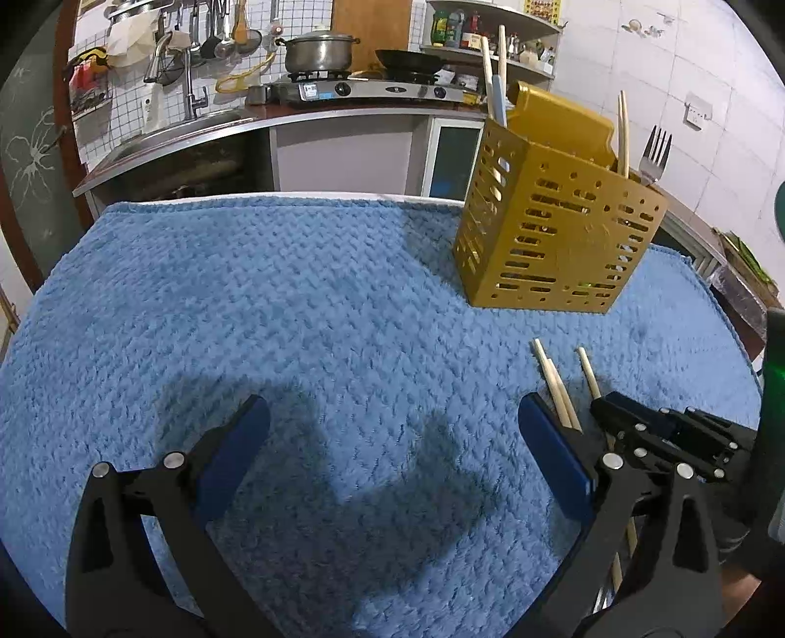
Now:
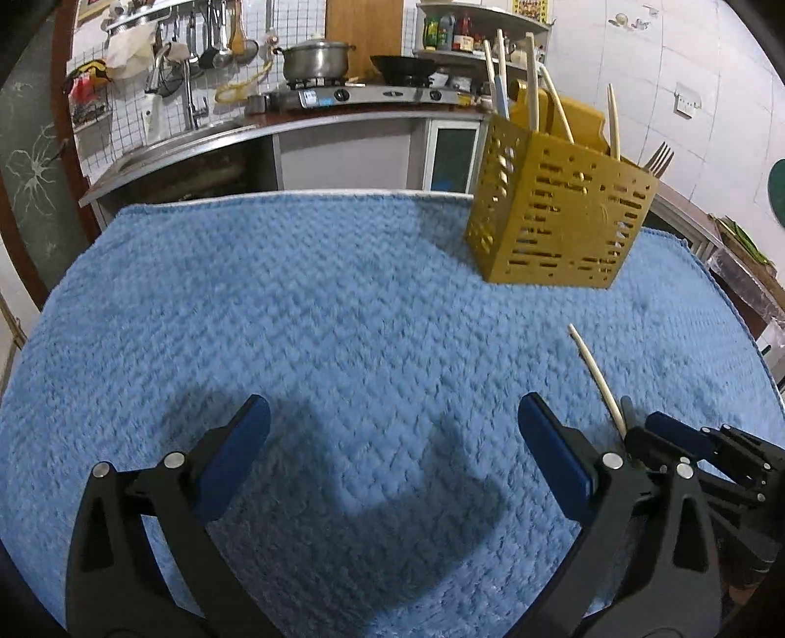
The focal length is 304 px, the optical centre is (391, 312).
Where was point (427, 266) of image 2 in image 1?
[407, 285]
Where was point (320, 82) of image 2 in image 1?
[322, 75]
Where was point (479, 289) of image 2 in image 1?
[461, 314]
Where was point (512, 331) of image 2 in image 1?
[492, 365]
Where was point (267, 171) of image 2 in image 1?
[264, 165]
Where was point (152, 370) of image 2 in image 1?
[121, 386]
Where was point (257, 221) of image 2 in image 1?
[236, 225]
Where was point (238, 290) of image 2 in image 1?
[208, 304]
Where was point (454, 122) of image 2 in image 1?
[457, 121]
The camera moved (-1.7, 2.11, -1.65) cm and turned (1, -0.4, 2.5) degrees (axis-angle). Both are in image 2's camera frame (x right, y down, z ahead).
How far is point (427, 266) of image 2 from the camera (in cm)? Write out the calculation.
In image 1: (407, 285)
Lens distortion: small
With the camera's turn undone = (407, 285) rotated by (-1, 0.4, -2.5) degrees = (408, 290)
Parallax in y = 290 - 266 = 24 px
Pixels from centre = 290 - 312 = -22 px
Depth = (focal length * move down - pixels from centre * move ahead) / parallax = (304 * 2.11 - (-22) * (-1.65)) / 24 = (641.44 - 36.3) / 24 = 605.14 / 24 = 25.2 cm
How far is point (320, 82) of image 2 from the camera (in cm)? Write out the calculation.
In image 1: (322, 75)
Lens distortion: too large to triangulate
Depth ~ 83.7 cm
